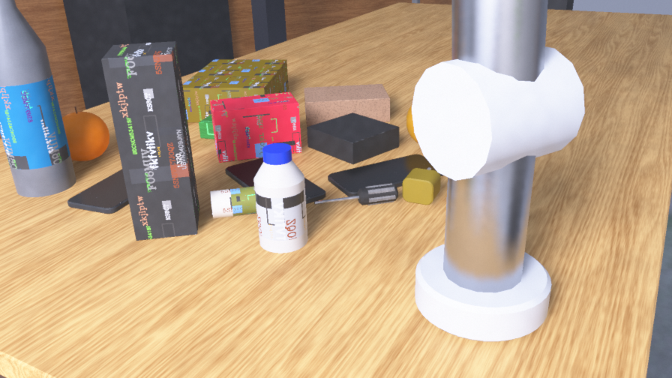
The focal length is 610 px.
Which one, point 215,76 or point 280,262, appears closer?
point 280,262

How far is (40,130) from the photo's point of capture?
2.535 feet

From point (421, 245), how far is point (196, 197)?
273mm

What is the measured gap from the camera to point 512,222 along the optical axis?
1.608ft

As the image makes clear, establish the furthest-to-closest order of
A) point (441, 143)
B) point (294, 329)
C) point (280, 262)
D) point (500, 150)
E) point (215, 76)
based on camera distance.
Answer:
point (215, 76) → point (280, 262) → point (294, 329) → point (441, 143) → point (500, 150)

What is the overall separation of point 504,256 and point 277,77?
0.730 m

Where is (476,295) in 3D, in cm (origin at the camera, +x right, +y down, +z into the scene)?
(11.9, 9.0, 51.2)

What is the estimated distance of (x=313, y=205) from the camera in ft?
2.482

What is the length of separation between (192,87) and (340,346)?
0.664 meters

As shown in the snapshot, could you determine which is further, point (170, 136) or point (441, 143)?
point (170, 136)

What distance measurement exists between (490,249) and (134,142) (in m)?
0.380

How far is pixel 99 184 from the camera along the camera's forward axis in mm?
815

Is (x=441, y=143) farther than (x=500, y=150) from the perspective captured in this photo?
Yes

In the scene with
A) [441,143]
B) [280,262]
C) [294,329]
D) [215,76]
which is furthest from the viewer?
[215,76]

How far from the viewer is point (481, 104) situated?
0.426m

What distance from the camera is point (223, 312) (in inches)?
22.04

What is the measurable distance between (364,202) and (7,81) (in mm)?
458

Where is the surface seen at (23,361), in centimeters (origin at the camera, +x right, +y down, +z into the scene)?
(-26.1, 14.4, 50.7)

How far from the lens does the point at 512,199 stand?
0.480 metres

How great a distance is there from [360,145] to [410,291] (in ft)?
1.084

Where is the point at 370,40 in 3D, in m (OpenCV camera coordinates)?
(0.096, -0.407, 1.670)

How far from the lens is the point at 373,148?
890 mm

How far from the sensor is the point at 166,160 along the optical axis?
2.143ft
